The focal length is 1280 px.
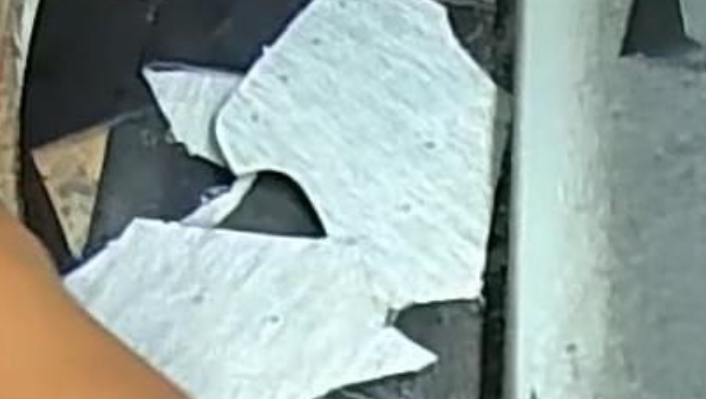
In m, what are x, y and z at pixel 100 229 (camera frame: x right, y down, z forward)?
(-0.086, 0.010, 0.435)

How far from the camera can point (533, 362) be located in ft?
1.311

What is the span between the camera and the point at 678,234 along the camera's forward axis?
42.4 centimetres

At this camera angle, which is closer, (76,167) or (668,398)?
(668,398)

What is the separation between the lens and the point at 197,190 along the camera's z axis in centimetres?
44.7

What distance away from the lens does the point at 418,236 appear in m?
0.456

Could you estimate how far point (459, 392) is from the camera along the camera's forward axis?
0.437m

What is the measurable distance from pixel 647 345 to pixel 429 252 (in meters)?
0.085

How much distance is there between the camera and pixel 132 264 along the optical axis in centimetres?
42.7

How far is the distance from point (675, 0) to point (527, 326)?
0.443 feet

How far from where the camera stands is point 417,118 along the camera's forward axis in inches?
18.54

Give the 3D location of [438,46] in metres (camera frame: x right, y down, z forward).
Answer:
(0.032, -0.058, 0.481)

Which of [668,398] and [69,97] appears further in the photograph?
[69,97]

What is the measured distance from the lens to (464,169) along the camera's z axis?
46.5 centimetres

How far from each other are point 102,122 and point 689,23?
0.211 meters

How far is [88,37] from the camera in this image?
456 millimetres

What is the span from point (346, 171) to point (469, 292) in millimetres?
61

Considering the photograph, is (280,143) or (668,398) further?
(280,143)

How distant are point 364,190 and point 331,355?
63 mm

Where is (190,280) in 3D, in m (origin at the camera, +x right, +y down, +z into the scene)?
(-0.055, 0.027, 0.431)

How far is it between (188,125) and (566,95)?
134mm
